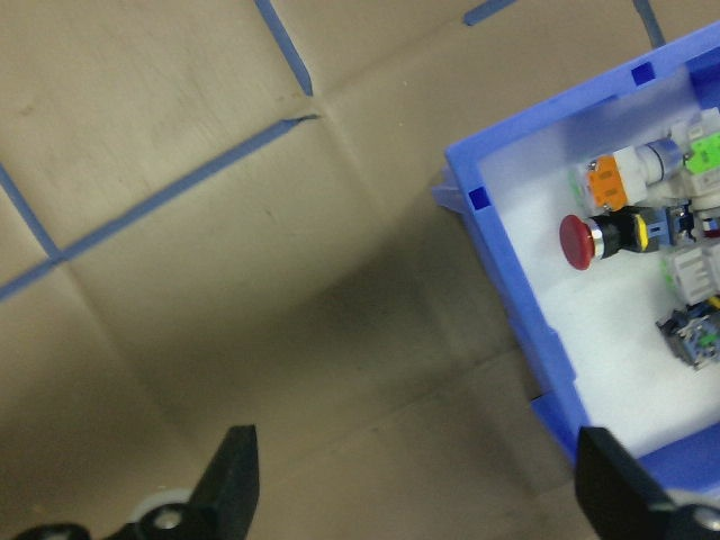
true distance point (194, 473) to the box at (506, 282)	0.317 meters
nearer item, point (276, 207) vs point (626, 169)	point (626, 169)
the box at (506, 282) depth value	0.271 meters
point (352, 353) range from camera	0.416 meters
point (51, 203) depth (from camera)	0.400 meters
